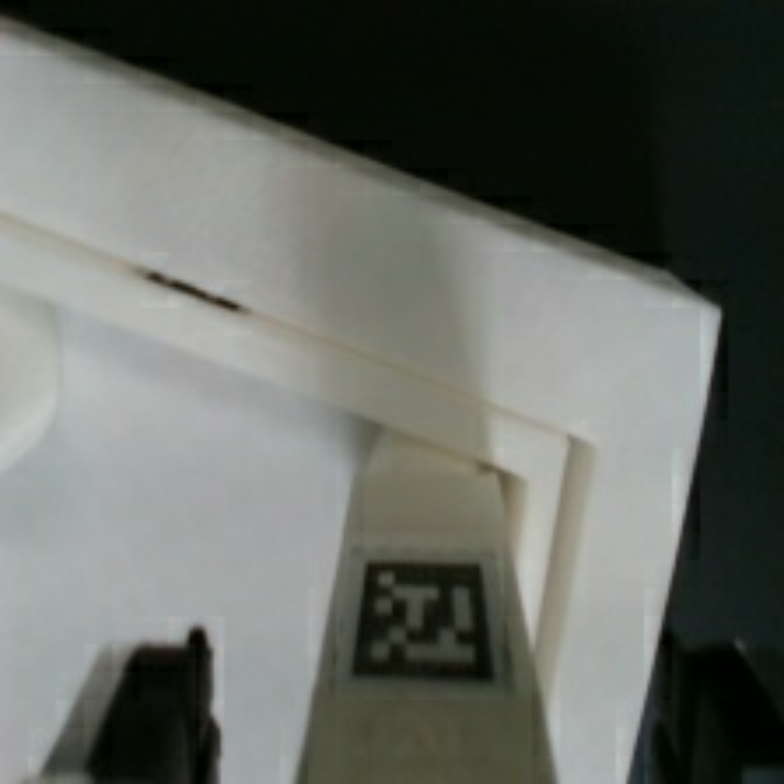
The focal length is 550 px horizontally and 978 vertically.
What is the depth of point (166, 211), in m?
0.111
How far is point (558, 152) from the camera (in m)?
0.131
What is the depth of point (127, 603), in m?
0.154
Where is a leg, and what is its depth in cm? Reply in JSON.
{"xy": [428, 579], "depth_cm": 9.0}
